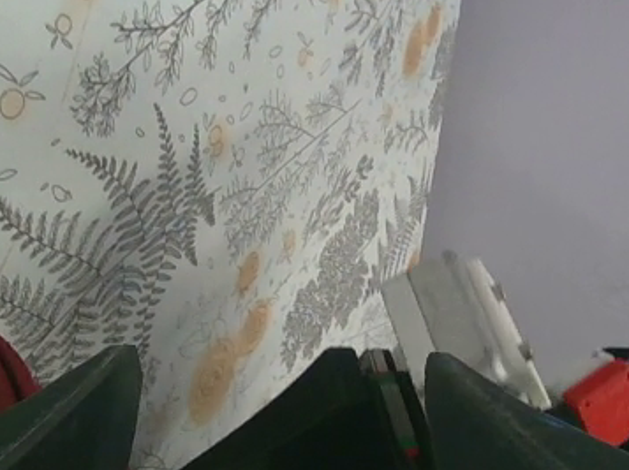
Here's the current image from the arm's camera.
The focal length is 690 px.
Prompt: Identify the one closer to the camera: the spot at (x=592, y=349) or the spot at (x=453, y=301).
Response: the spot at (x=453, y=301)

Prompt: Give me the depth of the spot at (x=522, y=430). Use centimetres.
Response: 9.6 cm

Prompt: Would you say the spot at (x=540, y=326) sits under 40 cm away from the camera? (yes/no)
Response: no

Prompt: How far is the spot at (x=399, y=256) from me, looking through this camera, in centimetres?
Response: 61.1 cm

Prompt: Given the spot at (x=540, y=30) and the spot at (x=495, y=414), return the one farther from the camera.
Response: the spot at (x=540, y=30)

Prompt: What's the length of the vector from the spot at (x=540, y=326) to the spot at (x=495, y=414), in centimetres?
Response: 63.4 cm

